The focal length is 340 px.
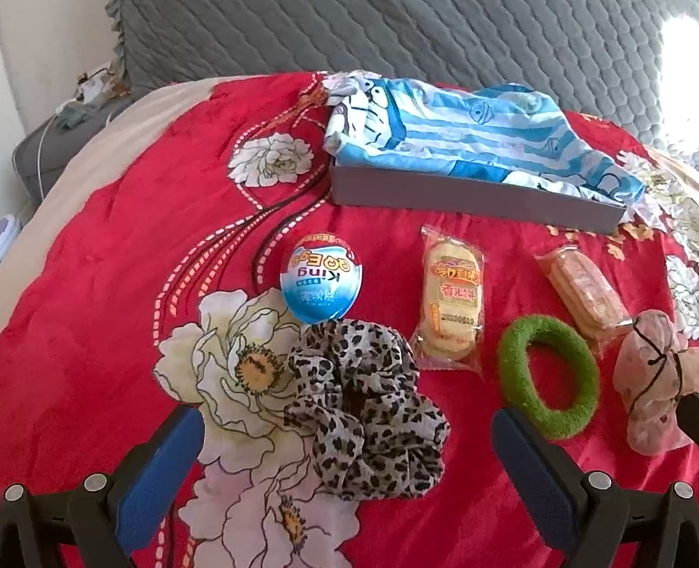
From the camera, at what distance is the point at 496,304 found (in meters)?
0.221

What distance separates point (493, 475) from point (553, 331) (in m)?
0.095

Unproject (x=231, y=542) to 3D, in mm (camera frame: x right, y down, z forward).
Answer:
(-60, 127, 128)

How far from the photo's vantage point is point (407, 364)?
0.551ft

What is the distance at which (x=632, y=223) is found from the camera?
28.0 cm

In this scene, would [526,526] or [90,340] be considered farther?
[90,340]

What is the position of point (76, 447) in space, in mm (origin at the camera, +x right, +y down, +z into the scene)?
(-163, 93, 137)

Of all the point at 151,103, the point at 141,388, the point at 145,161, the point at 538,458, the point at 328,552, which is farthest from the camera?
the point at 151,103

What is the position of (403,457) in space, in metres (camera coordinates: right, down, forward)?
(0.025, 0.079, 0.143)

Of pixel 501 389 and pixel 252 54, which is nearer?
pixel 501 389

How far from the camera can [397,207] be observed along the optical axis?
28.3 cm

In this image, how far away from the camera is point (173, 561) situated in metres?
0.116

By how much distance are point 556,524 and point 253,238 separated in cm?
24.7

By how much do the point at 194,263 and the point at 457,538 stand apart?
9.55 inches

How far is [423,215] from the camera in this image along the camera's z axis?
0.279 meters

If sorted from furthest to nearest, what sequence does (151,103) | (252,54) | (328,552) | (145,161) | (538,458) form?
(252,54) > (151,103) > (145,161) > (328,552) > (538,458)

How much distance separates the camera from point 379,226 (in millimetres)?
270

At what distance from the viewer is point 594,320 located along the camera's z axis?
0.193 meters

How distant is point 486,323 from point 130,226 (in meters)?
0.293

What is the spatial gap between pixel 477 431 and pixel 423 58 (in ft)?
2.296

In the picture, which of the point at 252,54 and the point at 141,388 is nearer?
the point at 141,388

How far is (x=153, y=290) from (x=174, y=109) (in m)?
0.341

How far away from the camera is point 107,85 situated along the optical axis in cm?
45.0
